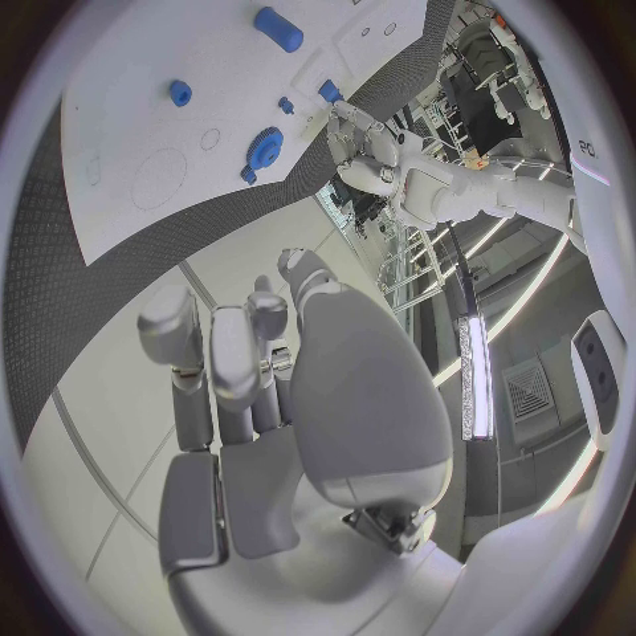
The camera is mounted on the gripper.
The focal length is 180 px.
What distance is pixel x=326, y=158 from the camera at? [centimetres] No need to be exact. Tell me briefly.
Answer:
I'd estimate 47 centimeters.
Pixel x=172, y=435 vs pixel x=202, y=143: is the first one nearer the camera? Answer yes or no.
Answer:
no
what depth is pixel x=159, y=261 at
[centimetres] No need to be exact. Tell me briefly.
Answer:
Its depth is about 25 centimeters.
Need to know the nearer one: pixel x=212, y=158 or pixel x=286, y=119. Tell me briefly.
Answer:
Pixel x=212, y=158 is closer.
